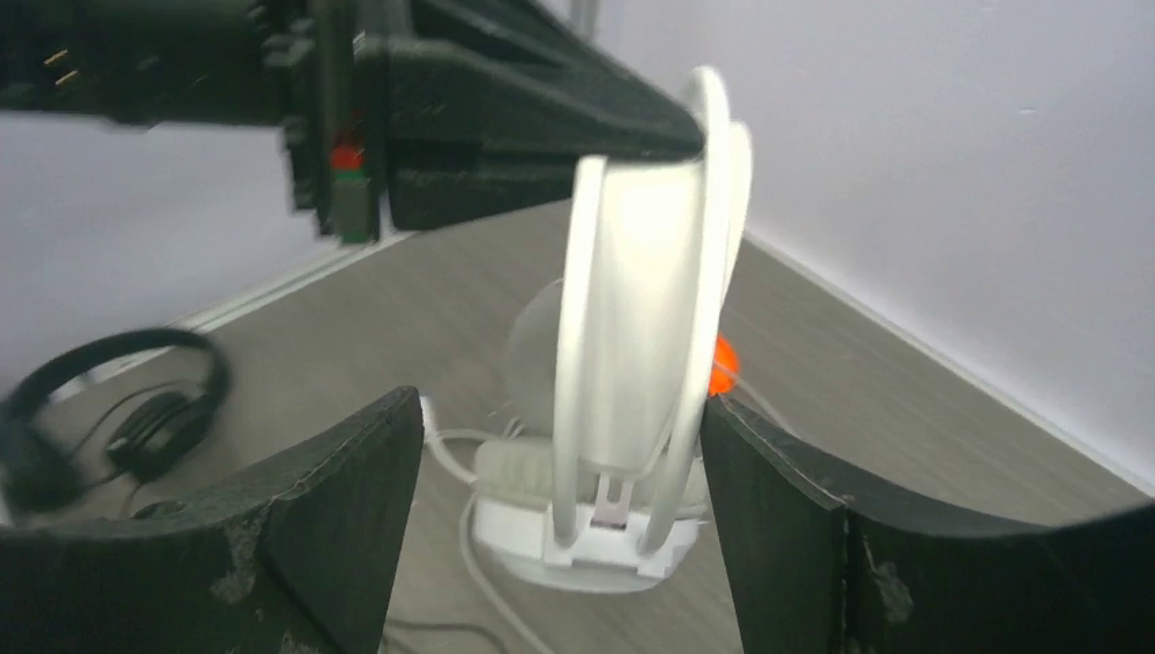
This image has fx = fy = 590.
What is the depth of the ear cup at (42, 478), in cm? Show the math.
Actual span ≈ 5.6 cm
Edges: (42, 433), (42, 511)
Span in the image = 511 − 433 = 78 px
Depth = focal length × actual span / span in the image = 590 × 5.6 / 78 = 42.4 cm
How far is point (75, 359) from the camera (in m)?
0.504
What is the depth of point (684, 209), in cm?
14.4
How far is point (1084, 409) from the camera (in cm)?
55.0
